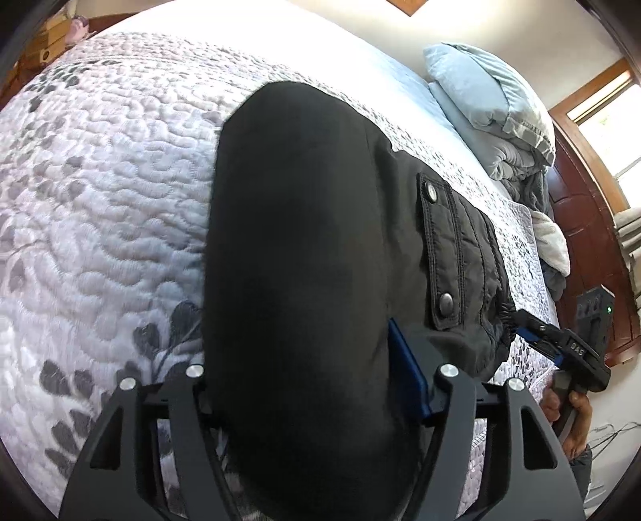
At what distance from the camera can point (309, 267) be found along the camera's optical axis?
8.4 cm

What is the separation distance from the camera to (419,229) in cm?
15.2

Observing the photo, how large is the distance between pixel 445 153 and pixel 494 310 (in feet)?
1.814

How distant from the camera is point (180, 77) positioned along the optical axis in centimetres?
20.1

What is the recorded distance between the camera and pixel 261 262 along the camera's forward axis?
0.272 ft

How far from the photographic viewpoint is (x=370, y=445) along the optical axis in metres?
0.067

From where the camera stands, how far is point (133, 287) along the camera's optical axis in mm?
115

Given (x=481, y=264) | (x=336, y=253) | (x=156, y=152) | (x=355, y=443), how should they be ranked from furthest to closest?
1. (x=481, y=264)
2. (x=156, y=152)
3. (x=336, y=253)
4. (x=355, y=443)

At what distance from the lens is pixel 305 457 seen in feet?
0.197

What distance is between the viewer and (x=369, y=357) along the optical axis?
3.27 inches

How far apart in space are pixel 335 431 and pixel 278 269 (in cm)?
5.7

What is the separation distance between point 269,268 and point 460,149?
915 millimetres

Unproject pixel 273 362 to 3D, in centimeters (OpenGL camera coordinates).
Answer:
(-1.5, -3.1, -7.1)

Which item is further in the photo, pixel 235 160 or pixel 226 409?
pixel 235 160

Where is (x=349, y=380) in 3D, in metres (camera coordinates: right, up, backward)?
(0.009, -0.039, -0.075)

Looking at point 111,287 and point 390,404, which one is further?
point 111,287

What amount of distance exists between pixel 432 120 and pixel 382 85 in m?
0.219
